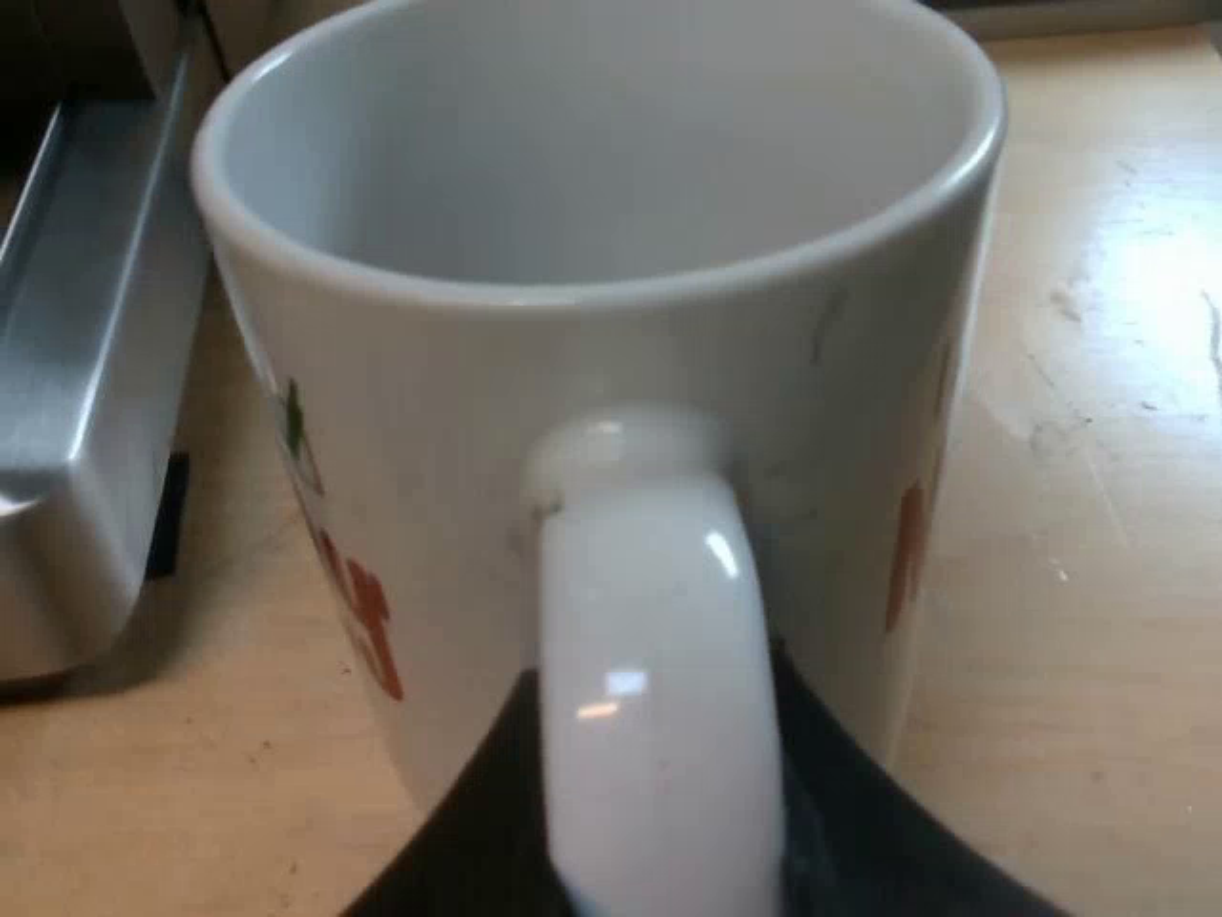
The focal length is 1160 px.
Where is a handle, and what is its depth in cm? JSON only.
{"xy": [650, 650], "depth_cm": 7.9}
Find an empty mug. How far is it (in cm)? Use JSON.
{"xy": [592, 230], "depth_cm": 16.4}
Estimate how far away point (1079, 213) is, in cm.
32.0
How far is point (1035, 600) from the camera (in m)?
0.240
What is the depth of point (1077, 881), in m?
0.203
